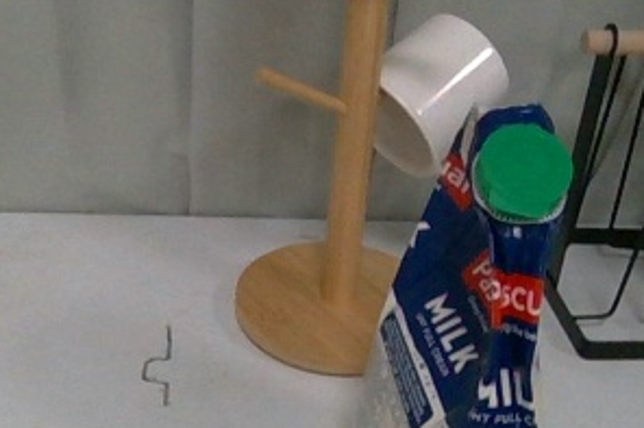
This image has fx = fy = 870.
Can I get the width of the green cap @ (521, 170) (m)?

About 0.029 metres across.

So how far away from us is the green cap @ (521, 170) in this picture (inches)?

11.0 inches, roughly.

